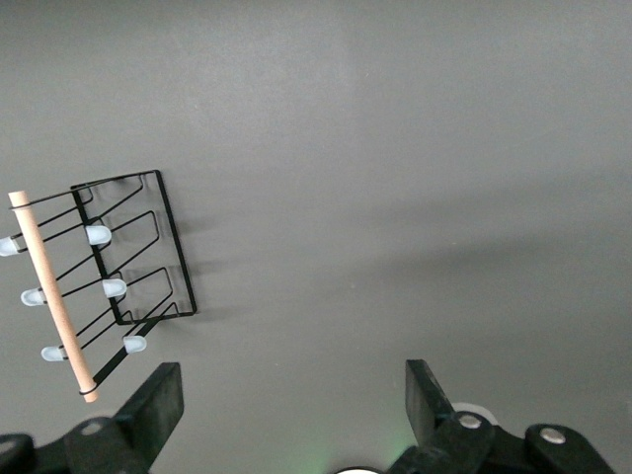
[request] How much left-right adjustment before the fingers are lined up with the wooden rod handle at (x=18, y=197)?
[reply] 29.0 cm left
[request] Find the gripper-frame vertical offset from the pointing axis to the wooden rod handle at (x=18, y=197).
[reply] 8.6 cm up
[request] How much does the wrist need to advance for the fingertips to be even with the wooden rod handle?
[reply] 22.2 cm
